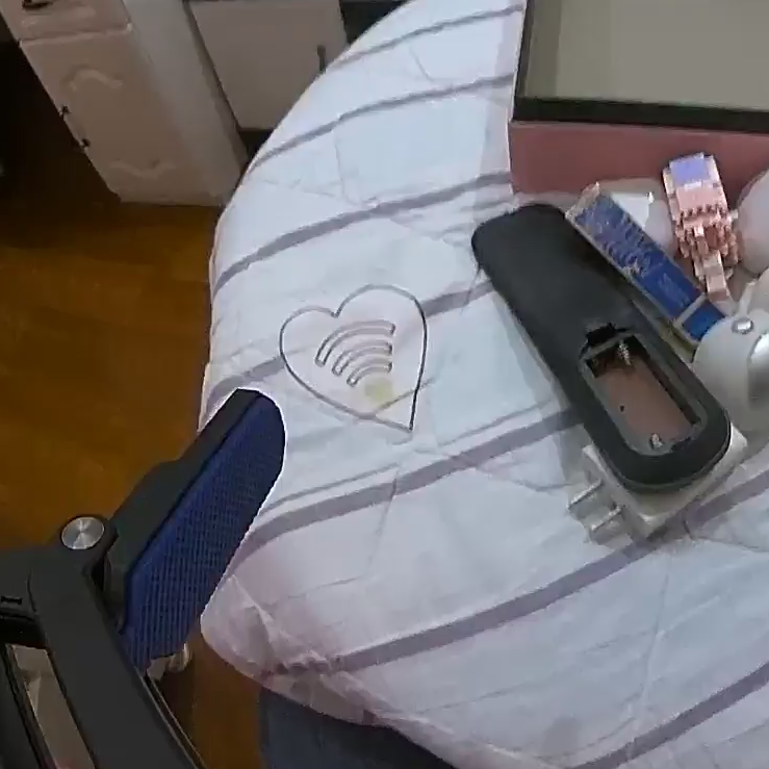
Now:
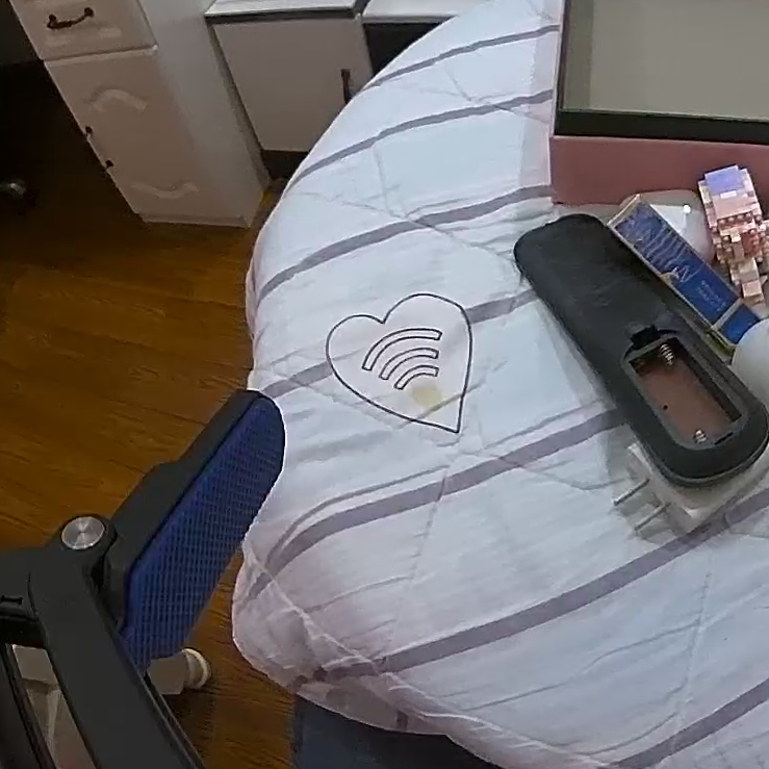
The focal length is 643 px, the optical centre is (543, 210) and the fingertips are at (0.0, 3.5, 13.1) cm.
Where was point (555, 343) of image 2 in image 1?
[512, 338]
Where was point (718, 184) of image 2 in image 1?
[683, 173]
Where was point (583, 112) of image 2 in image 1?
[544, 98]
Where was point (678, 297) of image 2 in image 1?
[639, 291]
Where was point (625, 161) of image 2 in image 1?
[588, 149]
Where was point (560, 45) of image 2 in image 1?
[523, 27]
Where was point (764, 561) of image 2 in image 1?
[724, 567]
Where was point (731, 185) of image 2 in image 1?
[696, 175]
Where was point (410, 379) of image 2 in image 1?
[363, 374]
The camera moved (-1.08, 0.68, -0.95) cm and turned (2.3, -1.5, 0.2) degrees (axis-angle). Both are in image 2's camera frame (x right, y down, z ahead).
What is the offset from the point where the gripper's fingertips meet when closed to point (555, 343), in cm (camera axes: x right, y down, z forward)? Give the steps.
In image 1: (512, 338)
Lens distortion: small
With the camera's turn undone = (512, 338) rotated by (-2.3, 1.5, -0.2) degrees = (529, 365)
Shift in x = 529 - 555 = -26 px
Pixels from centre = 529 - 543 = -14 px
Depth = (focal length * move right - pixels from centre * move ahead) / shift = (643 * (-1.08) - (-14) * (-0.95)) / (-26) = (-694.44 - 13.3) / (-26) = -707.74 / (-26) = 27.2 cm
Right of the camera = (x - centre x) * depth / focal length = (555 - 543) * 27.2 / 643 = 0.5 cm
Down from the camera = (y - centre y) * depth / focal length = (343 - 210) * 27.2 / 643 = 5.6 cm
Offset = (right, down, depth) - fingertips = (0.5, 5.6, 27.2) - (0.0, 3.5, 13.1) = (0.5, 2.1, 14.1) cm
Would closing now pinch that exact spot? no
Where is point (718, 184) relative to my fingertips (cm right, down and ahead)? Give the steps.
In image 1: (683, 173)
Lens distortion: too large to triangulate
Estimated depth ≈ 27.6 cm
Right of the camera ≈ 7.7 cm
Down from the camera ≈ -1.1 cm
Offset = (right, down, depth) - fingertips = (7.7, -1.1, 27.6) - (0.0, 3.5, 13.1) = (7.7, -4.6, 14.5) cm
Would closing now pinch that exact spot? no
